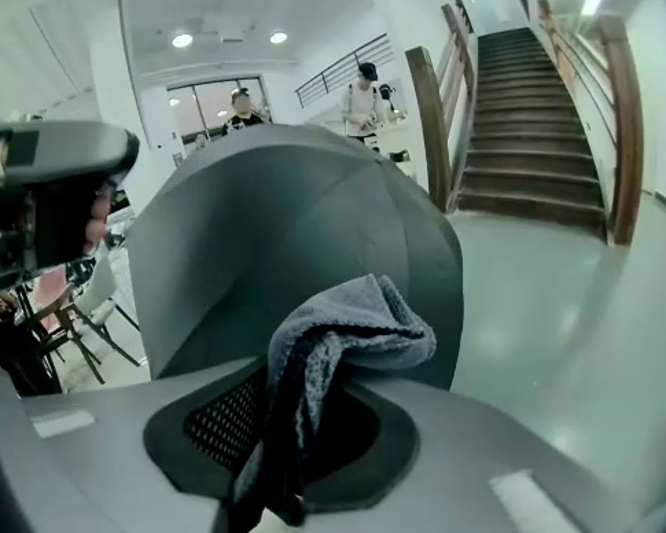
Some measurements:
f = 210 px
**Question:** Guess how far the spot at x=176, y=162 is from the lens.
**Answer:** 4.52 meters

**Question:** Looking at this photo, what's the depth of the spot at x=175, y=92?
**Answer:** 3.96 meters

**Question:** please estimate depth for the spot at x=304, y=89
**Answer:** 6.12 meters

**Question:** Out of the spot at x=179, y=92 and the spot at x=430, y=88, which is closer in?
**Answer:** the spot at x=430, y=88

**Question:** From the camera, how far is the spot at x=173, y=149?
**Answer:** 4.34 meters

